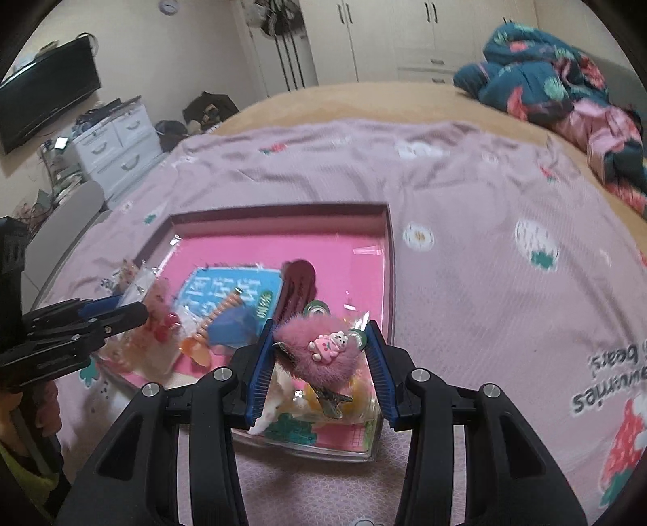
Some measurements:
(1) Checking: how far is the point at (363, 65) from the point at (284, 72)? I need it in inches. Digits only.
Solution: 47.4
(2) Answer this for the image: the point at (284, 72) closer to the camera than the point at (527, 270)? Reply YES or NO.
Solution: NO
(3) How far away from the viewer does the point at (293, 338) sit? I need it in inches. Digits only.
Solution: 3.9
(4) How far off is the point at (455, 164) from whoever took this picture? I need it in inches. Digits only.
Solution: 12.9
(5) Does the point at (363, 65) or the point at (425, 340) sit farther from the camera?
Solution: point at (363, 65)
(6) The point at (385, 313) — depth? I need it in inches. Digits only.
Solution: 7.4
